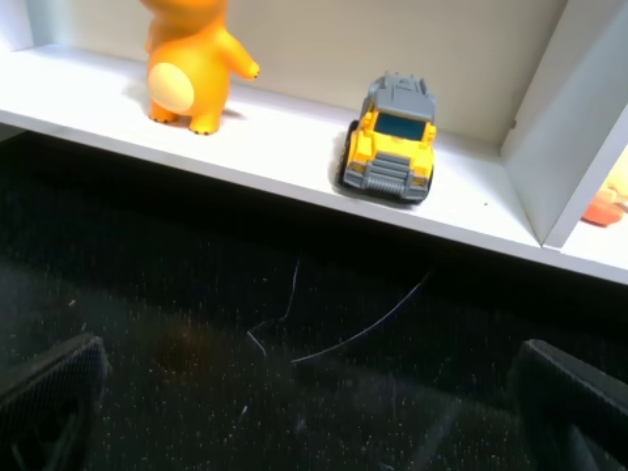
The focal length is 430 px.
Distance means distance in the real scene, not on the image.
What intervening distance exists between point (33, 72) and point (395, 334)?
415 millimetres

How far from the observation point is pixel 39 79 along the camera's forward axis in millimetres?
383

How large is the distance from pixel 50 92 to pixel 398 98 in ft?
0.992

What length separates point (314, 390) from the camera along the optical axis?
0.890ft

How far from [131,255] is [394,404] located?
0.763 ft

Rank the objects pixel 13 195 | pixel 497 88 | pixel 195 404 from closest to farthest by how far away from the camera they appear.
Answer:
pixel 195 404
pixel 13 195
pixel 497 88

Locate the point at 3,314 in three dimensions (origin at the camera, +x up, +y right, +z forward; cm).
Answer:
(-5.3, -20.8, 26.8)

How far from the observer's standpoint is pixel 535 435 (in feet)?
0.300

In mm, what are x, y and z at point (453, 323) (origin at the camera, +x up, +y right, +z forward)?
(-72, 112, 351)

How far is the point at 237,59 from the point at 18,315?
238mm

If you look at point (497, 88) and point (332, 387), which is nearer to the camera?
point (332, 387)

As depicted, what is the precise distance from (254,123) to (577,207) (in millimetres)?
257

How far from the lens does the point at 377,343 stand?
316 mm

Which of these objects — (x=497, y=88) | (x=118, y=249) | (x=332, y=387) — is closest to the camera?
(x=332, y=387)

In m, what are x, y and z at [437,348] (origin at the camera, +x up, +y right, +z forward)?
(-0.085, 0.092, 0.324)

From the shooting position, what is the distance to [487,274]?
16.46 inches

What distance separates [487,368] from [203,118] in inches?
11.30

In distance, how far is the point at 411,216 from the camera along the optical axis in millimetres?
300

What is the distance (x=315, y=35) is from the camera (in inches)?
16.89

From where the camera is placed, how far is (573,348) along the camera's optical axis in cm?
35.2

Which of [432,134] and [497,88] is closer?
[432,134]

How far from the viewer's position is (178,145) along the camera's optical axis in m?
0.318

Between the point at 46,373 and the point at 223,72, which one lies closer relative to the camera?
the point at 46,373
